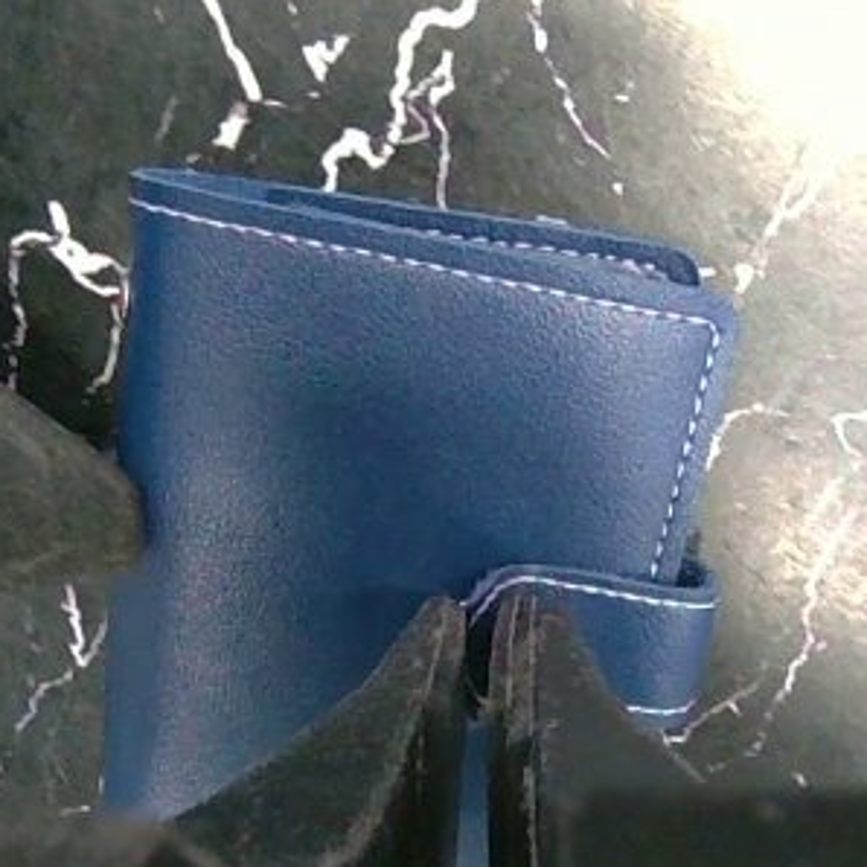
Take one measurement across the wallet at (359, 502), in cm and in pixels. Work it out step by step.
True span ≈ 7.2 cm
Opposite edges: (137, 491), (692, 520)
Span in pixels = √((692 − 137)² + (520 − 491)²) = 556 px
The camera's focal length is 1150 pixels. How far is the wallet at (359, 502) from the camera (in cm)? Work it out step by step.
Depth = focal length × true span / span in pixels = 1150 × 7.2 / 556 = 14.9 cm
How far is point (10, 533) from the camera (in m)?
0.131
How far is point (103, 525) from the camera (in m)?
0.139
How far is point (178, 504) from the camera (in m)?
0.148
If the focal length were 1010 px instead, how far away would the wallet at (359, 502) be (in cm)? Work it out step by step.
Depth = focal length × true span / span in pixels = 1010 × 7.2 / 556 = 13.1 cm
